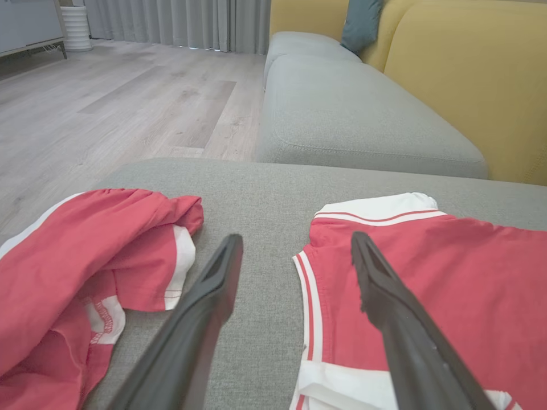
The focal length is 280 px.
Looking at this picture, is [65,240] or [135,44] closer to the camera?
[65,240]

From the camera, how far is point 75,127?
54.57 inches

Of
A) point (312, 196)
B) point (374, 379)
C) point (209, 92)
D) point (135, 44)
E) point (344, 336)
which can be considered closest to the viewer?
point (374, 379)

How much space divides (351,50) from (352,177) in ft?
5.613

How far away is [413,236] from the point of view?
0.959 feet

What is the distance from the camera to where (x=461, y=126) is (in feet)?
2.646

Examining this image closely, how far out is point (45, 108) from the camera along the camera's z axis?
1.556 metres

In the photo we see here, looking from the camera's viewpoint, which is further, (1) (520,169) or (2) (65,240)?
(1) (520,169)

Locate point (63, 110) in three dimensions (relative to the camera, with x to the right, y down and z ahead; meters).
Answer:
(-1.119, -0.507, 1.554)

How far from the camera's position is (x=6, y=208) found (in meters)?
0.896

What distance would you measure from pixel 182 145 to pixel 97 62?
179.9 cm

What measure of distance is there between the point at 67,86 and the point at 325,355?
2.335 meters

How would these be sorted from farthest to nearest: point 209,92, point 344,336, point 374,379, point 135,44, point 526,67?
1. point 135,44
2. point 209,92
3. point 526,67
4. point 344,336
5. point 374,379

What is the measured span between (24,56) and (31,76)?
2.343ft

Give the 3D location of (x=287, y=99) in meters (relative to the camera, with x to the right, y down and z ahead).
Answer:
(0.041, -0.305, 0.814)

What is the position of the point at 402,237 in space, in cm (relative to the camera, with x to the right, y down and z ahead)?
(14.1, 3.5, 29.3)

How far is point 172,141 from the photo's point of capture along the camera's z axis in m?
1.343

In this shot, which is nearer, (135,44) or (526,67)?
(526,67)

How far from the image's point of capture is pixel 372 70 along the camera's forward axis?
4.374 feet

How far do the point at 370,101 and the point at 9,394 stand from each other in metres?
0.880

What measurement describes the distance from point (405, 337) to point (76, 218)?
292 millimetres

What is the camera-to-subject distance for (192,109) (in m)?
1.722

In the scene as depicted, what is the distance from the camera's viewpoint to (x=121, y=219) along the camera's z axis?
0.791 feet
